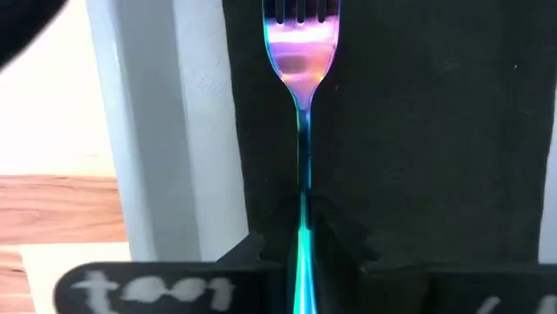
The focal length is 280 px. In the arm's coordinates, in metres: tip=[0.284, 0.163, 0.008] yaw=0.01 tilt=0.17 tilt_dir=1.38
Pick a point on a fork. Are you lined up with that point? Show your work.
Fork: at (300, 79)
Spot straight below the gripper: (304, 203)
Offset right in the picture ≈ -0.003 m
Offset up in the picture ≈ 0.048 m
Picture right, in the arm's axes = (cos(yaw), sin(yaw)) = (cos(0.01), sin(0.01)) = (1.000, 0.010)
Picture up, in the arm's axes = (-sin(yaw), cos(yaw)) = (-0.010, 1.000)
Move = offset right · picture right + offset up · picture up = -0.003 · (1.000, 0.010) + 0.048 · (-0.010, 1.000) = (-0.003, 0.048) m
New position = tip + move = (0.284, 0.163) + (-0.003, 0.048) = (0.281, 0.211) m
Distance to move = √((-0.003)² + 0.048²) = 0.048 m
Lined up (within 0.02 m)? 0.048 ≥ 0.02, so no
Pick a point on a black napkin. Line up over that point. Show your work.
Black napkin: at (418, 131)
Spot straight below the gripper: (304, 203)
Offset right in the picture ≈ 0.042 m
Offset up in the picture ≈ 0.030 m
Picture right, in the arm's axes = (cos(yaw), sin(yaw)) = (cos(0.01), sin(0.01)) = (1.000, 0.010)
Picture up, in the arm's axes = (-sin(yaw), cos(yaw)) = (-0.010, 1.000)
Move = offset right · picture right + offset up · picture up = 0.042 · (1.000, 0.010) + 0.030 · (-0.010, 1.000) = (0.042, 0.030) m
New position = tip + move = (0.284, 0.163) + (0.042, 0.030) = (0.326, 0.193) m
Distance to move = √(0.042² + 0.030²) = 0.052 m
Lined up before moving (within 0.02 m)? 0.052 ≥ 0.02, so no
